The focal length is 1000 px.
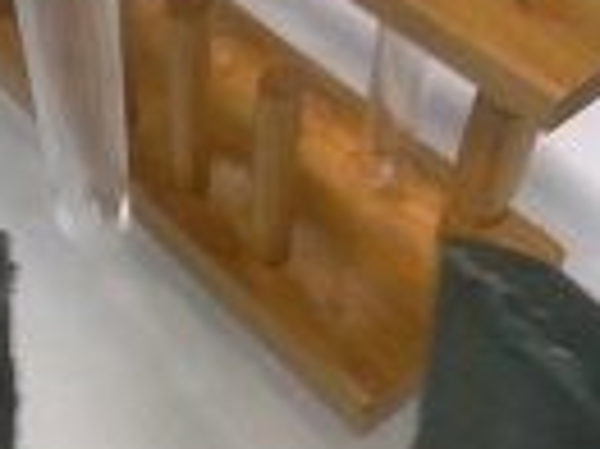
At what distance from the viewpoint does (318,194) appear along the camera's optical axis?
25.5 centimetres

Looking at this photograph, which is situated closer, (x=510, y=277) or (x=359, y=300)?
(x=510, y=277)

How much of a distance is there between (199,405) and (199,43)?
0.083 metres

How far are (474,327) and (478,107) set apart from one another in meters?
0.122

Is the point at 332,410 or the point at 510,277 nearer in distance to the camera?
the point at 510,277

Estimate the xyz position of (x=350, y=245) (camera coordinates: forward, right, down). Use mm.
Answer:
(246, 11, 5)

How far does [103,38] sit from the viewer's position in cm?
13.4

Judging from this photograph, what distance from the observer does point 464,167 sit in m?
0.226

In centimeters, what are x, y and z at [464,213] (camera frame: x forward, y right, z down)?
(23.4, 3.6, -0.2)

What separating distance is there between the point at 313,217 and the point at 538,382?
0.165m

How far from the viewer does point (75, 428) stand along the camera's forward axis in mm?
225

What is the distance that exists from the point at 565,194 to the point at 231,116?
0.092m

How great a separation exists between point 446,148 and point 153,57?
8.6 centimetres

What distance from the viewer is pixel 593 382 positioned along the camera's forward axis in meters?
0.081

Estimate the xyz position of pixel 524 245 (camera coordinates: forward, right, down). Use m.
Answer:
(0.250, 0.052, 0.005)

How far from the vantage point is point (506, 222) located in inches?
10.01

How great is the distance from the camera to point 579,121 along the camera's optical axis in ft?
0.988

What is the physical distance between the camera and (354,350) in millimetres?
227

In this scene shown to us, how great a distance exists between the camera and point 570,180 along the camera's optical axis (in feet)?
0.939
